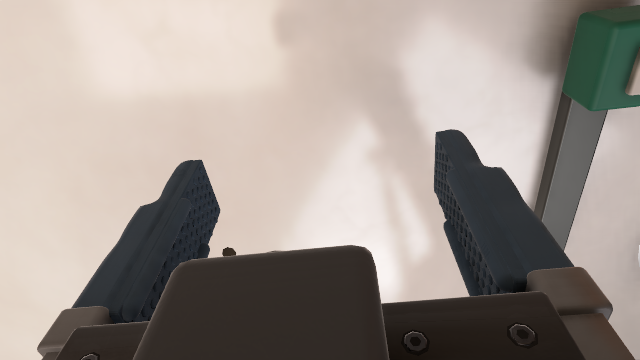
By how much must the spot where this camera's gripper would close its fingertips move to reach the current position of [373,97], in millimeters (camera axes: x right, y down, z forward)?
(42, -62, 134)

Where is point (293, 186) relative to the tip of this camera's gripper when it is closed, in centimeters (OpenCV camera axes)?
(-2.4, 0.9, 18.3)

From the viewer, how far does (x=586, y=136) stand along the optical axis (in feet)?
0.953

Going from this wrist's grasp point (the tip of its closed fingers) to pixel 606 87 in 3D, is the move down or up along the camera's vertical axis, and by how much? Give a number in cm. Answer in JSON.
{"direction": "up", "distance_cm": 5.4}

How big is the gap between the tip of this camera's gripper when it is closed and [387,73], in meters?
0.154

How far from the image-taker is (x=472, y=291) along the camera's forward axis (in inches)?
4.36

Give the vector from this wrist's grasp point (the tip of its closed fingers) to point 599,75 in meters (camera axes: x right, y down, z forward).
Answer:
(0.170, -0.061, 0.069)

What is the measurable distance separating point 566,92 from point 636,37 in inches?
2.09

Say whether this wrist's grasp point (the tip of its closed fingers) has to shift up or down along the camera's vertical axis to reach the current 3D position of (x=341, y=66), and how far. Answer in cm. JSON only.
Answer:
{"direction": "up", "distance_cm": 8.2}

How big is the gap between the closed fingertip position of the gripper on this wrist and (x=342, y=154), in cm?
16.6

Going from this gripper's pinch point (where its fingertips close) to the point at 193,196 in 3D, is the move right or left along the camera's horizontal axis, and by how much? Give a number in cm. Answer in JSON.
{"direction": "left", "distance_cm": 4.8}

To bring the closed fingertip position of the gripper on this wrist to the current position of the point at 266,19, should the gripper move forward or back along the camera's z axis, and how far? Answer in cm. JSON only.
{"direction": "forward", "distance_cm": 10.4}

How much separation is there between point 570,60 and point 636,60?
0.040 m

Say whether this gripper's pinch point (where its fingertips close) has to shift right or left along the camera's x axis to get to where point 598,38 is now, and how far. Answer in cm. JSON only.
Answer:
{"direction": "right", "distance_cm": 16.7}

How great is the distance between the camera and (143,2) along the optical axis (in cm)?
25.8

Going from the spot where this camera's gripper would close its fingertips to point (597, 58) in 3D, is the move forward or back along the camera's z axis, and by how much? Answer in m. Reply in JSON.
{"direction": "forward", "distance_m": 0.068}

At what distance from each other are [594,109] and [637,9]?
2.45 inches

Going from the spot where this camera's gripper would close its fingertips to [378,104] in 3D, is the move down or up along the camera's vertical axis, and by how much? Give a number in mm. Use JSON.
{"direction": "up", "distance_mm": 57}

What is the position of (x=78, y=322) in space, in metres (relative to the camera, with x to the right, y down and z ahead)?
(-0.058, 0.034, 0.089)

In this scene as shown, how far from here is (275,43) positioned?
0.271m
